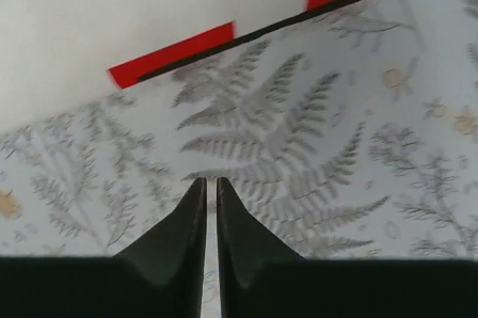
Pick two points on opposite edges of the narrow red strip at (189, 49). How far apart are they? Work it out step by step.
Actual span ≈ 7.1 cm
Endpoints: (114, 79), (233, 33)
Span in the image = √((233 - 114)² + (79 - 33)²) = 128 px
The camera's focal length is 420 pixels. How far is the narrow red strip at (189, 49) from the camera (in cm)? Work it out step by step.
Distance = focal length × actual span / span in the image = 420 × 7.1 / 128 = 23.3 cm
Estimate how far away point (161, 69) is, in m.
0.224
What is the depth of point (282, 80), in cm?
21.3
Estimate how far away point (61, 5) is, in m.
0.224
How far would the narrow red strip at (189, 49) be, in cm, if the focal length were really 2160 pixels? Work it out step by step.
Distance = focal length × actual span / span in the image = 2160 × 7.1 / 128 = 119.8 cm
